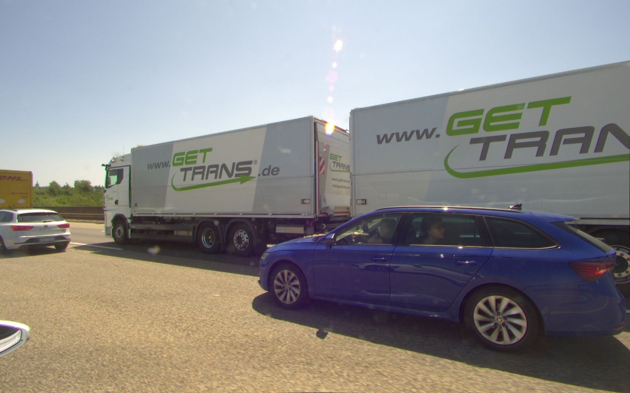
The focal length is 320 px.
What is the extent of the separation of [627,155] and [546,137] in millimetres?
1097

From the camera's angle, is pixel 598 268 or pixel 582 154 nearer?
pixel 598 268

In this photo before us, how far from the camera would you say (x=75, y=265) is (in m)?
8.13

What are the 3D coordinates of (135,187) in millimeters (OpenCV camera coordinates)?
(-6838, -537, 12211)

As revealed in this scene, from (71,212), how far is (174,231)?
2699 centimetres

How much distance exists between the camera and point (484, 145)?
20.0 feet

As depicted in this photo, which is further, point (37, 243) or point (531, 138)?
point (37, 243)

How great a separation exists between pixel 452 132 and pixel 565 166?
1.93 m

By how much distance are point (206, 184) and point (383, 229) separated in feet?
24.1

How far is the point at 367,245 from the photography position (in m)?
4.07

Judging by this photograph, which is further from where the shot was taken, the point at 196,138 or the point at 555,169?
the point at 196,138

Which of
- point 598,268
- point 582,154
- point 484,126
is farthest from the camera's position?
point 484,126

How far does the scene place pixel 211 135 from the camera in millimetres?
10010

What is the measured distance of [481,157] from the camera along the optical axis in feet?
20.0

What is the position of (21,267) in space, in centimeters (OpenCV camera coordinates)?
(-721, 154, 789)

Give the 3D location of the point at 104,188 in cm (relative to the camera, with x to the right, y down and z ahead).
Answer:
(-871, -58, 1328)

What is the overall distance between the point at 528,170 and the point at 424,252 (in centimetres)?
343

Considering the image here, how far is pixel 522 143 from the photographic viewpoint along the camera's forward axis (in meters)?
5.75

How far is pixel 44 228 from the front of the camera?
10421 mm

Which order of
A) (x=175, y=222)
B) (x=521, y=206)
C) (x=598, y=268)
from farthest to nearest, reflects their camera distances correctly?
1. (x=175, y=222)
2. (x=521, y=206)
3. (x=598, y=268)

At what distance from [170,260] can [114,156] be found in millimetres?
6825

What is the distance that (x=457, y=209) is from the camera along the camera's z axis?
12.8 feet

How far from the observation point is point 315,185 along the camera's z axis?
7.99 m
